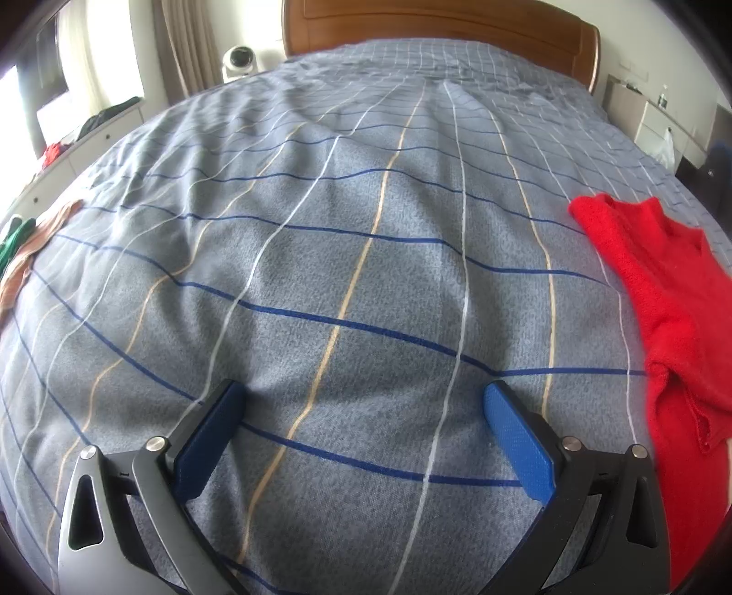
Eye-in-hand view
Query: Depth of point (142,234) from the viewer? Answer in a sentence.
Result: Point (142,234) sits 14.4 centimetres from the camera.
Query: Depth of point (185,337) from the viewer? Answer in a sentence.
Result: Point (185,337) sits 9.9 centimetres from the camera.
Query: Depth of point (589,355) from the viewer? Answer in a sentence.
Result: Point (589,355) sits 9.0 centimetres from the camera.
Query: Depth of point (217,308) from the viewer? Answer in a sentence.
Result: Point (217,308) sits 10.9 centimetres from the camera.
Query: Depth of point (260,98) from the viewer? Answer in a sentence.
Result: Point (260,98) sits 36.8 centimetres from the camera.
